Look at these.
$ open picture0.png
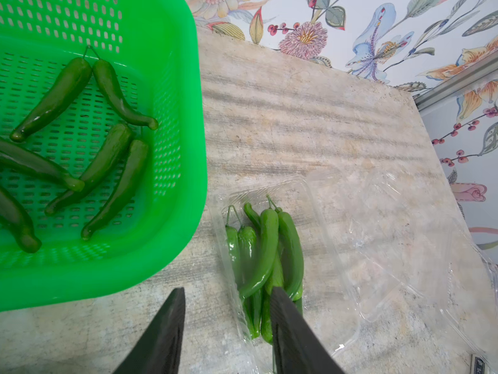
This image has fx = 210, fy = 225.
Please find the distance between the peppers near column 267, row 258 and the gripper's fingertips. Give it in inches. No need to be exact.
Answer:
5 inches away.
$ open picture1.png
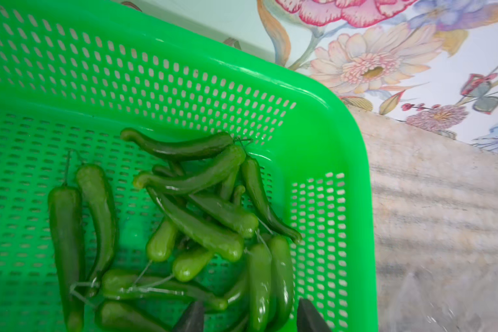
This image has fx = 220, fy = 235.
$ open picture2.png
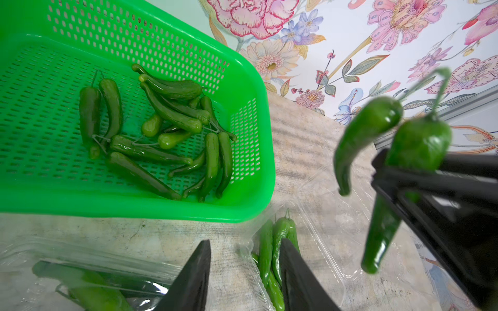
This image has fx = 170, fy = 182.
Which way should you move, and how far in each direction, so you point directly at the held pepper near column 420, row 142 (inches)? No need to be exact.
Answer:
Just 3 inches to the right and 2 inches up.
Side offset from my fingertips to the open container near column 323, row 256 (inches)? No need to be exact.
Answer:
Maybe 6 inches to the right.
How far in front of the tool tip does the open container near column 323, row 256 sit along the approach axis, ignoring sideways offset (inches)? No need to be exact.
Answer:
6 inches forward.
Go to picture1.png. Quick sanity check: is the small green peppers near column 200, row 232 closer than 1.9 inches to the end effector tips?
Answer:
No
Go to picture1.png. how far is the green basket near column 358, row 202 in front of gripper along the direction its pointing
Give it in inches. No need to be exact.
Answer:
4 inches ahead.
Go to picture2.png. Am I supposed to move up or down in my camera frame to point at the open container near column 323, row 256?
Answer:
Down, in its own frame.
